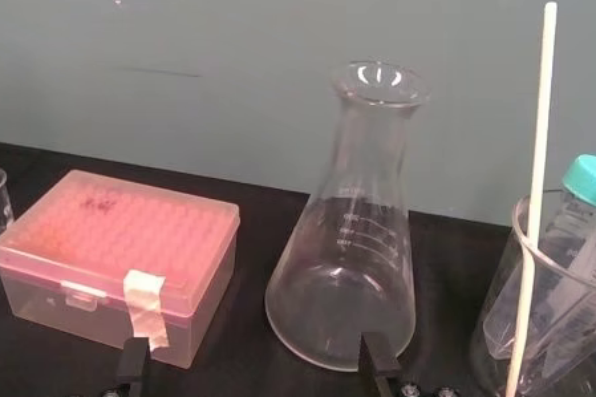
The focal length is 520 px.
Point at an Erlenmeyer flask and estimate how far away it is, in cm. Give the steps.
Pixel: (344, 240)
Opposite edges: (336, 370), (352, 62)
Span in the image = √((352 − 336)² + (370 − 62)²) = 308 px
True span ≈ 16.0 cm
Depth = focal length × true span ÷ span in the image = 520 × 16.0 ÷ 308 = 27.0 cm
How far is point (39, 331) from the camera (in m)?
0.298
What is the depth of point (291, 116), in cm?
67.5
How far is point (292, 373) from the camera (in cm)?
27.8
